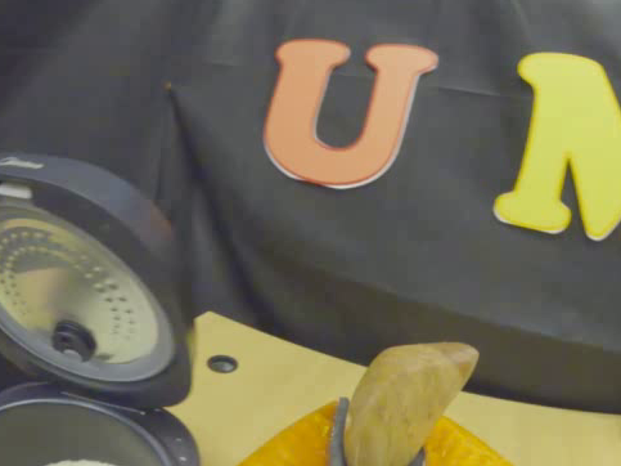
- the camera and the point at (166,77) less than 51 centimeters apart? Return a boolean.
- false
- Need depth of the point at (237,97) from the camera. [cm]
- 84.5 centimeters
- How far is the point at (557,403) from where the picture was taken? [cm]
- 57.9 centimeters
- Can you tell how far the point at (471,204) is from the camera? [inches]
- 24.7 inches
